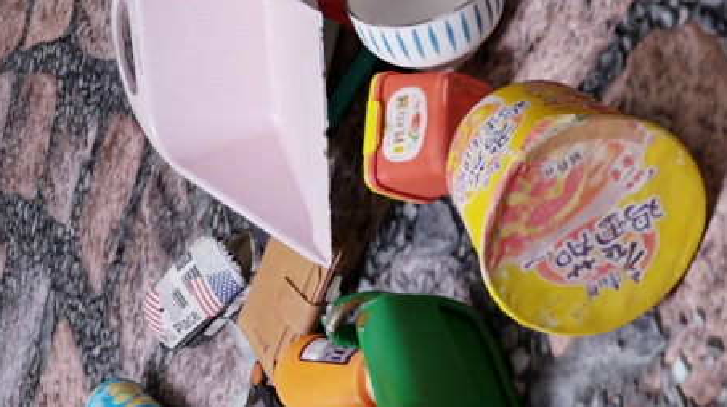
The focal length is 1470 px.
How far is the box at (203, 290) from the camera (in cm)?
136.6
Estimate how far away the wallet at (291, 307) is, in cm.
121.4
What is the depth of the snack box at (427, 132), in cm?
106.4
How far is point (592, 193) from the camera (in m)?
0.825
